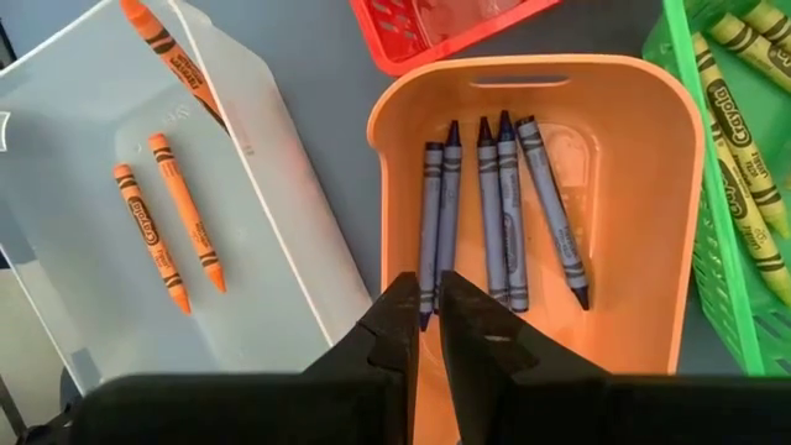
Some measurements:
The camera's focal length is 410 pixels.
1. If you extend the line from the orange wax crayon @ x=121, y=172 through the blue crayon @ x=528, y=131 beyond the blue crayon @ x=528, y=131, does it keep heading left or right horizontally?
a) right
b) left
a) right
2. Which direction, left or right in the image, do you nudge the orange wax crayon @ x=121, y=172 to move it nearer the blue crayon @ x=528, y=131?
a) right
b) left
a) right
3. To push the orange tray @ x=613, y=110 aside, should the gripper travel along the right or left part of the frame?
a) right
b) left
a) right
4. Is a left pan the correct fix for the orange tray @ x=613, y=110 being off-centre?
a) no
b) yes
a) no
